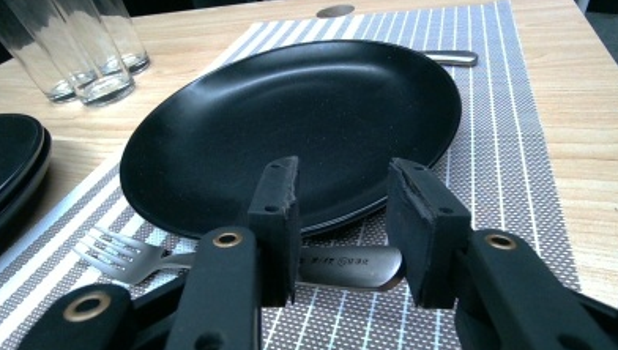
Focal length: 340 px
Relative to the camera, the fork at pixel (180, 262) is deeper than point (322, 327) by 34 mm.
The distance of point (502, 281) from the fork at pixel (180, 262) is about 153 mm.
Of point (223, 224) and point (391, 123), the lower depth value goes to point (223, 224).
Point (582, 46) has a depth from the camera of 260 mm.
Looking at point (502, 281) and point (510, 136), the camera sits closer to point (502, 281).
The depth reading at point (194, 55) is 414 mm.
